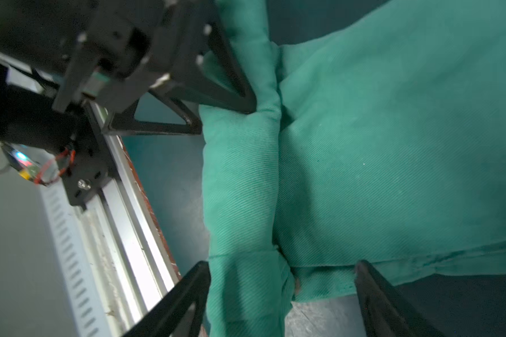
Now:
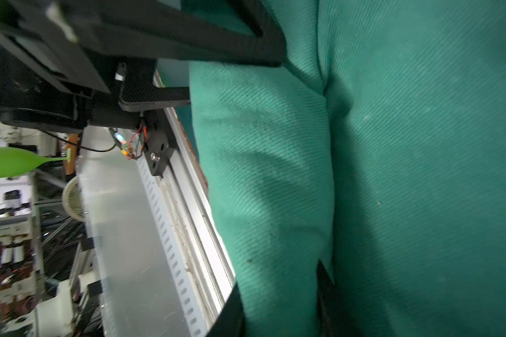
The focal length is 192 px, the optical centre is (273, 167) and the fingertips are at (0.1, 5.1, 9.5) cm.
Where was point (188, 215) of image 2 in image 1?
[121, 249]
